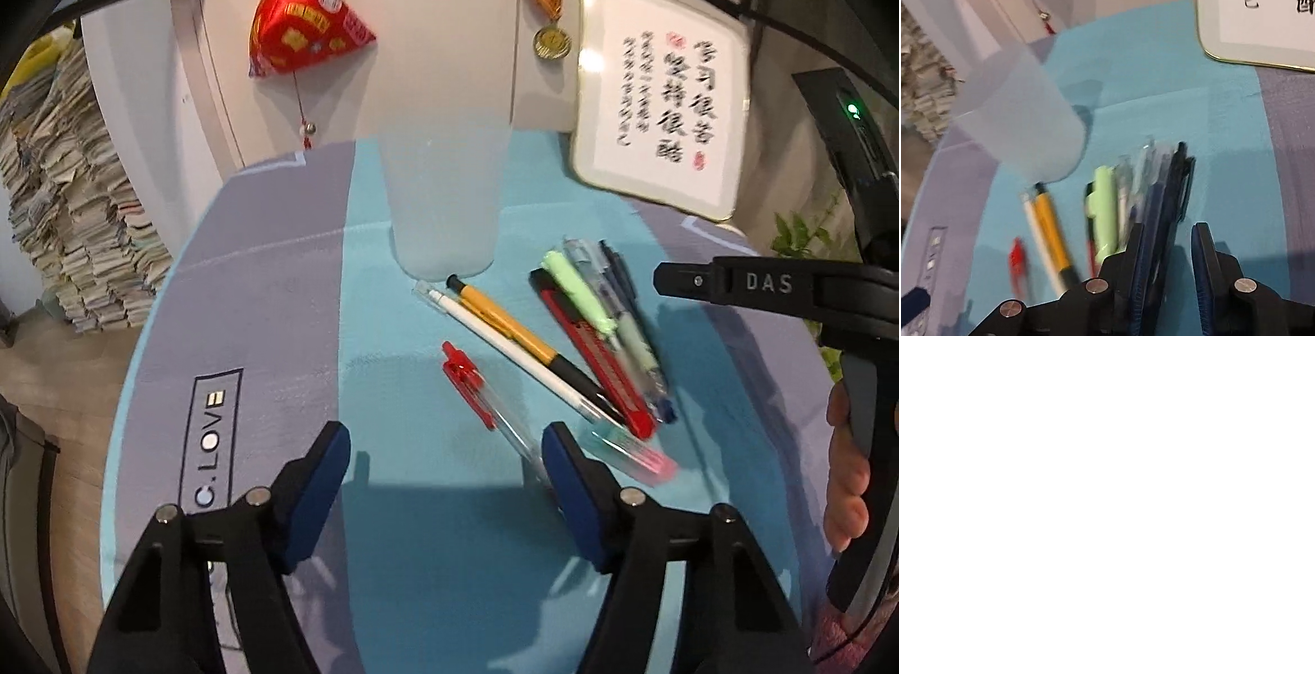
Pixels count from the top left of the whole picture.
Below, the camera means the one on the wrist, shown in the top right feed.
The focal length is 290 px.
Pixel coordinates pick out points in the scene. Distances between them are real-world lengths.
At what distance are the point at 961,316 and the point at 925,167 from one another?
1.758 m

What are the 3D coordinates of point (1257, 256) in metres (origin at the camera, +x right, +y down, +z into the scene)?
(0.080, 0.050, 0.138)

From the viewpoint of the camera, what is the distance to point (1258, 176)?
160 mm

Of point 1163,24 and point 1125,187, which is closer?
point 1125,187

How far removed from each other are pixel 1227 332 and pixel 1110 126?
7.75 inches

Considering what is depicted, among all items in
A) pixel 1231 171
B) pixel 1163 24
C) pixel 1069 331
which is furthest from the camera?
pixel 1163 24

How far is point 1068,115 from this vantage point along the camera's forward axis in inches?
8.58

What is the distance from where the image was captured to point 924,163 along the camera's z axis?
1.627 m

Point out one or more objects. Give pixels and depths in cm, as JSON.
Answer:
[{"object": "dark blue pen", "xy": [1166, 212], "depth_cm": 17.0}]

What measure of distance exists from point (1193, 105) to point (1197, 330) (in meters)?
0.162

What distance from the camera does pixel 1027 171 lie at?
0.229 metres

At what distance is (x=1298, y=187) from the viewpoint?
0.144 metres

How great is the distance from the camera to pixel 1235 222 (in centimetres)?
15.3

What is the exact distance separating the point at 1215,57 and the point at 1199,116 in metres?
0.065

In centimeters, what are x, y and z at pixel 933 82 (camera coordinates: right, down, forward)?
(-76.1, -34.0, 101.1)

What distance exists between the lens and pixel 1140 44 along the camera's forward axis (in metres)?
0.289

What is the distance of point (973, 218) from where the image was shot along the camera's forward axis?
0.868 feet

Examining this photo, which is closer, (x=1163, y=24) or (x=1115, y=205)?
(x=1115, y=205)
